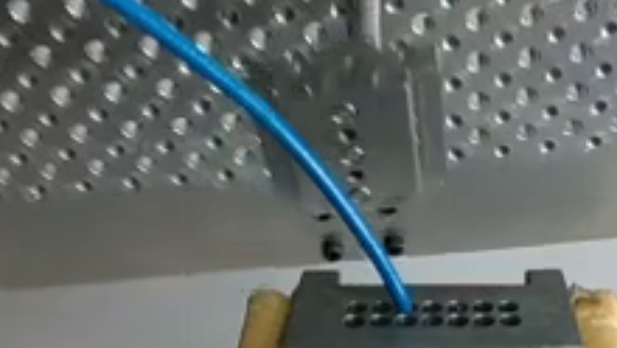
- camera proximity point (424, 231) vs point (74, 71): Point (74, 71).
- the metal holder near (368, 124) camera depth: 346 millimeters.
- point (138, 234) z-depth: 403 millimeters.
- point (85, 248) camera depth: 411 millimeters.
